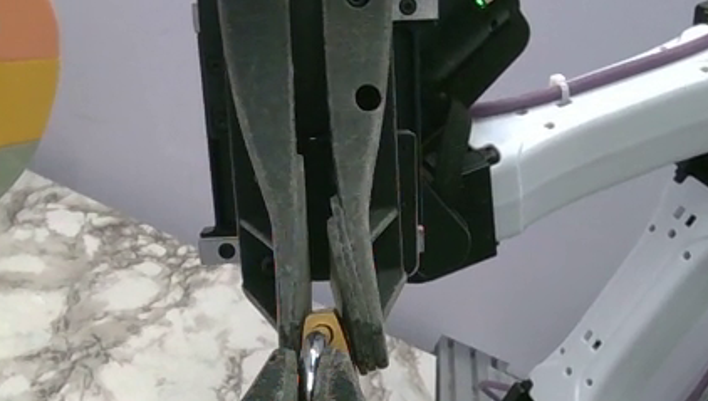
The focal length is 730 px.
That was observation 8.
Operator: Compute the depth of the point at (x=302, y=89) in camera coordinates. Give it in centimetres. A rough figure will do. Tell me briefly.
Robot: About 22 cm from the camera.
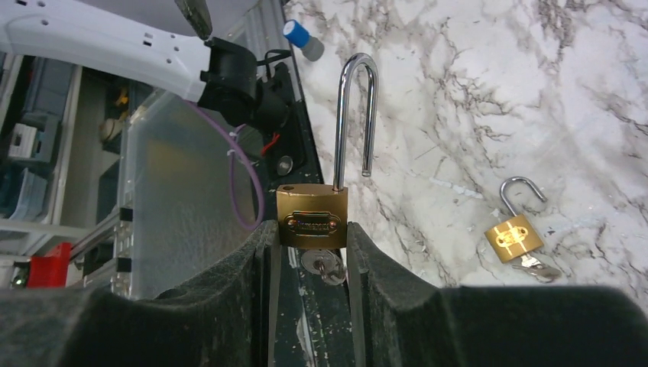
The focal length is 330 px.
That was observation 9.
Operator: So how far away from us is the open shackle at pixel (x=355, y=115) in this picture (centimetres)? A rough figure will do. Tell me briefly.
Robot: It's about 44 cm away.
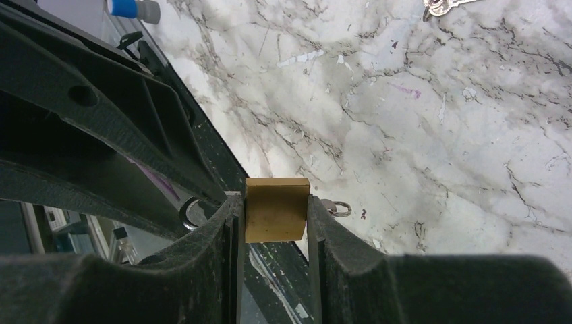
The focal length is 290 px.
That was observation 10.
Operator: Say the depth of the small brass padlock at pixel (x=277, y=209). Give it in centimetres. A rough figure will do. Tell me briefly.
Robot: Its depth is about 14 cm.
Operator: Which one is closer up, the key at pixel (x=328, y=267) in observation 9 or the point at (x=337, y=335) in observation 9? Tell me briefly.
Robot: The key at pixel (x=328, y=267) in observation 9 is closest.
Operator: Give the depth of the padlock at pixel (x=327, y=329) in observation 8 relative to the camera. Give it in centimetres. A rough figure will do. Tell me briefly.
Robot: Roughly 17 cm.
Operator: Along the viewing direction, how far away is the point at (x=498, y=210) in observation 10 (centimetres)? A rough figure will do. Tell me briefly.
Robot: Somewhere near 18 cm.
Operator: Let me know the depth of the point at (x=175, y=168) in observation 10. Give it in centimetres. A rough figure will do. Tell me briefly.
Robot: 14 cm.
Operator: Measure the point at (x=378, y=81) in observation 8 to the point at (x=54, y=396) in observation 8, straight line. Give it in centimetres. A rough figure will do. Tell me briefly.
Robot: 43 cm
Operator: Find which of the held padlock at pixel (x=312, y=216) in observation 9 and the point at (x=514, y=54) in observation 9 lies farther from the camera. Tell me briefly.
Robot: That's the point at (x=514, y=54) in observation 9.
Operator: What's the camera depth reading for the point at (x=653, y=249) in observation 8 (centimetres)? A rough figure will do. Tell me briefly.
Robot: Roughly 49 cm from the viewpoint.
